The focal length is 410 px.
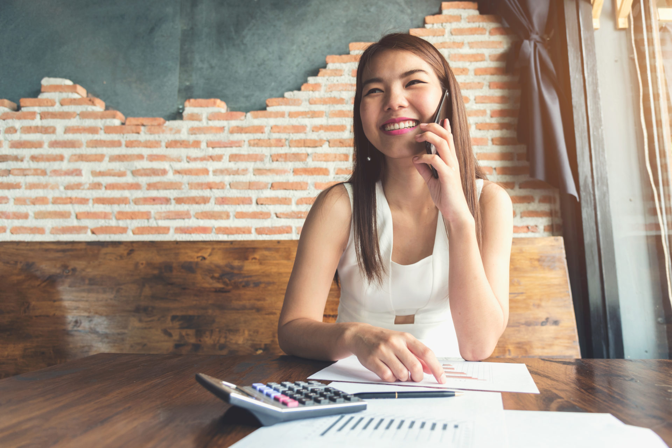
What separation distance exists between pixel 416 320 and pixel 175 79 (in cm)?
217

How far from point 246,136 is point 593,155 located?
1.79 m

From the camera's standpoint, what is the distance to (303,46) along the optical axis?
2490 mm

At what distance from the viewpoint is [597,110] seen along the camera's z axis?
77.2 inches

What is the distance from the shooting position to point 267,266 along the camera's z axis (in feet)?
5.72

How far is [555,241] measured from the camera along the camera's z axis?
5.62 feet

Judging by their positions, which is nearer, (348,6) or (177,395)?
(177,395)

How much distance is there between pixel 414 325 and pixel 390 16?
2056mm

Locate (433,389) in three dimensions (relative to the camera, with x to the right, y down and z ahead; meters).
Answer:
(0.14, 0.23, 0.58)

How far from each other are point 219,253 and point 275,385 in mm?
1333

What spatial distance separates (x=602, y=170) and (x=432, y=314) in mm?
1386

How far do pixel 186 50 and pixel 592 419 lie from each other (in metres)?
2.73

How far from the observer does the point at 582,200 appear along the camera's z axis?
1.96m

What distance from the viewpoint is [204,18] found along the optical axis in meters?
2.56

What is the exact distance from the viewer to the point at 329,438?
391 mm

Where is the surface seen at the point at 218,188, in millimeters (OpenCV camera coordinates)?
(-660, -202, 2322)

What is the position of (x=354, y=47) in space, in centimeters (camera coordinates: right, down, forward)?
(11, -103, 240)

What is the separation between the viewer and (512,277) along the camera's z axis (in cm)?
166

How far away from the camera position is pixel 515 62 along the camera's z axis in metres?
2.22

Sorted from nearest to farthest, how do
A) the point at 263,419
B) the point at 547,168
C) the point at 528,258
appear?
the point at 263,419 → the point at 528,258 → the point at 547,168

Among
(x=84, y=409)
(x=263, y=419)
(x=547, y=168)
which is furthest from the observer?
(x=547, y=168)

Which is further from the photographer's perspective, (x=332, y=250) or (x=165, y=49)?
(x=165, y=49)

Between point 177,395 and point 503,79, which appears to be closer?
point 177,395
